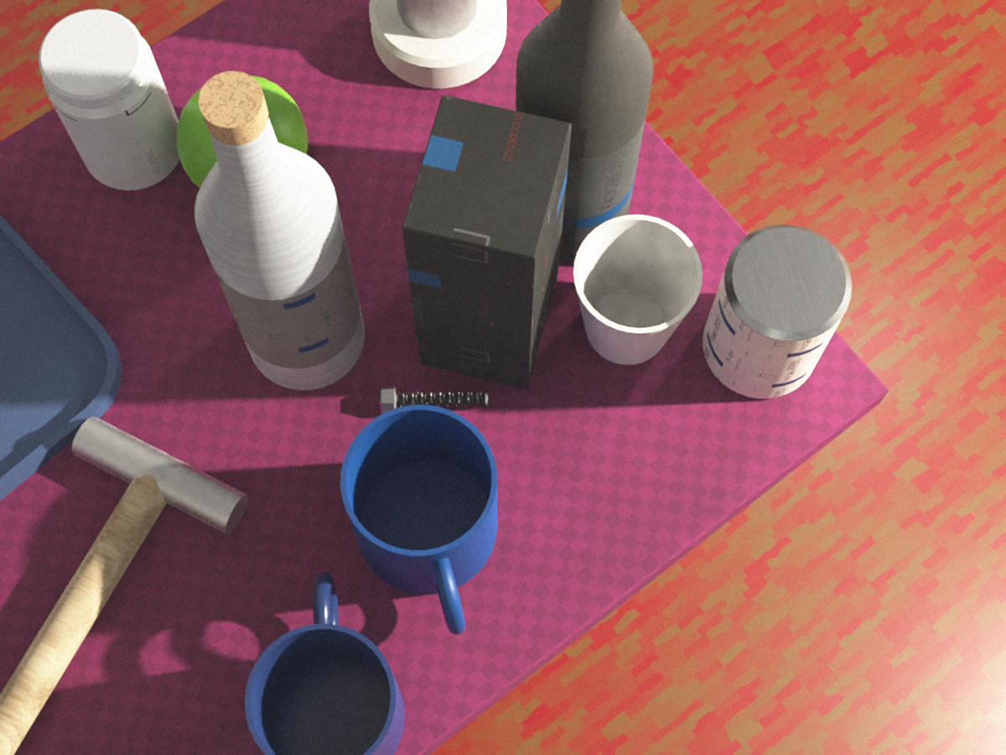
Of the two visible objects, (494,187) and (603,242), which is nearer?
(494,187)

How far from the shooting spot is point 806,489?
6.206 feet

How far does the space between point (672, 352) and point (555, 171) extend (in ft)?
0.733

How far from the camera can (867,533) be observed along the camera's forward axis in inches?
73.75

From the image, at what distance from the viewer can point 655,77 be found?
2085 millimetres

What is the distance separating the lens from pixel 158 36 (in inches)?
82.84

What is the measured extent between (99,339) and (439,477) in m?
0.239

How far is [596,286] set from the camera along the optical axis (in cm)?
98.9

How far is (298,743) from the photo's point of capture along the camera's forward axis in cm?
91.3

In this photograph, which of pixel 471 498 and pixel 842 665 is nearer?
pixel 471 498

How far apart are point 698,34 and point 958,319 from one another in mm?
520

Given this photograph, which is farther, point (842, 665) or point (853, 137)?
point (853, 137)

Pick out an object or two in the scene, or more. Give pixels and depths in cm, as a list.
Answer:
- box (485, 238): 80.1 cm
- can (775, 310): 89.2 cm

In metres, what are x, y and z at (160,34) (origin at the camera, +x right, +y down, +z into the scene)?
(-0.465, -0.465, 2.105)

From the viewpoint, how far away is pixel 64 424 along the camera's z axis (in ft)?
3.215

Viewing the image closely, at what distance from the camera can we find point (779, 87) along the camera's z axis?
6.825 feet

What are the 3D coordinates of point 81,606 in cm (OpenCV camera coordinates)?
(-25.0, 13.6, 91.9)

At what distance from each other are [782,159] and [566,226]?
114.6 centimetres
